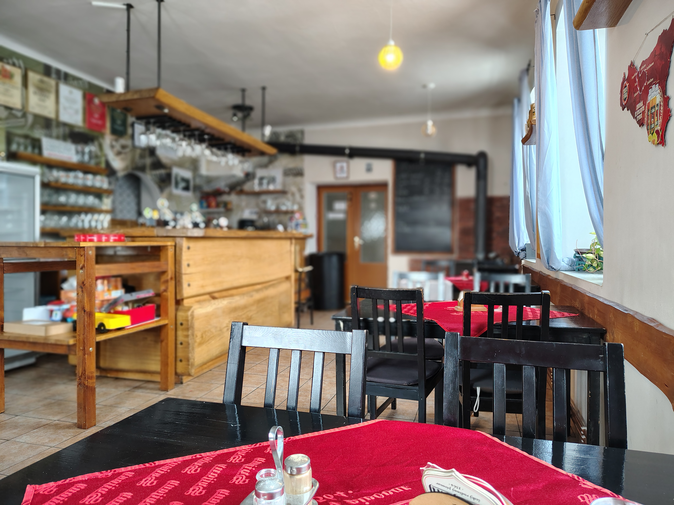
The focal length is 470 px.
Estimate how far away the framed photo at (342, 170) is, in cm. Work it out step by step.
Opposite edges: (341, 159), (341, 179)
Actual size ≈ 31.7 cm
Size in the image = 179 - 159 = 20 px
Depth = focal length × actual size / size in the image = 470 × 31.7 / 20 = 745.0 cm
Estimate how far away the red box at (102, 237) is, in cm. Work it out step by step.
Opposite edges: (74, 237), (125, 237)
Actual size ≈ 37.0 cm
Size in the image = 125 - 74 = 51 px
Depth = focal length × actual size / size in the image = 470 × 37.0 / 51 = 341.0 cm
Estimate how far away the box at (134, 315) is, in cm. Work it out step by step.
Opposite edges: (112, 312), (155, 305)
Actual size ≈ 31.8 cm
Size in the image = √((155 - 112)² + (312 - 305)²) = 44 px
Depth = focal length × actual size / size in the image = 470 × 31.8 / 44 = 339.7 cm
